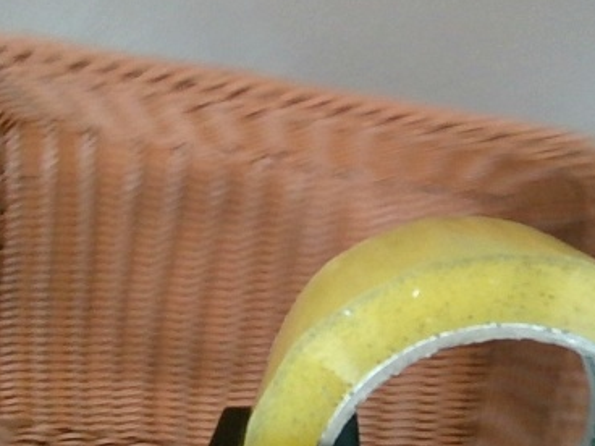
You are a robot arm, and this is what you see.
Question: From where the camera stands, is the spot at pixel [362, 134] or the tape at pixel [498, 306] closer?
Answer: tape at pixel [498, 306]

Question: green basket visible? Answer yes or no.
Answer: No

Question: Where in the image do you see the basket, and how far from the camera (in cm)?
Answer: [96, 259], 34.9 centimeters

